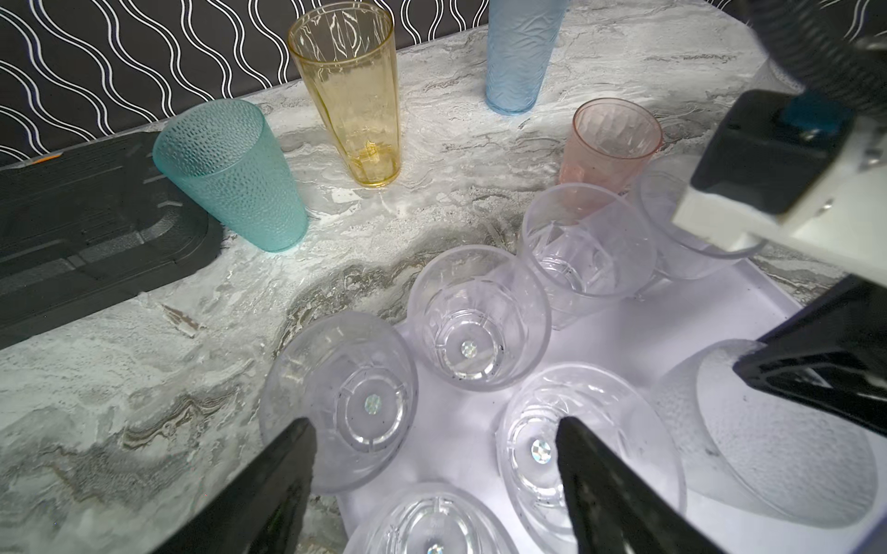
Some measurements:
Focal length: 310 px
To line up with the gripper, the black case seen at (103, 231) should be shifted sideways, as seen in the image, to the right.
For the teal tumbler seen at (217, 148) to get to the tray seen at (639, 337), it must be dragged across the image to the right.
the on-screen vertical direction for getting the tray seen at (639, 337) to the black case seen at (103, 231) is up
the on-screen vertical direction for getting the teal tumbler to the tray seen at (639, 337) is down
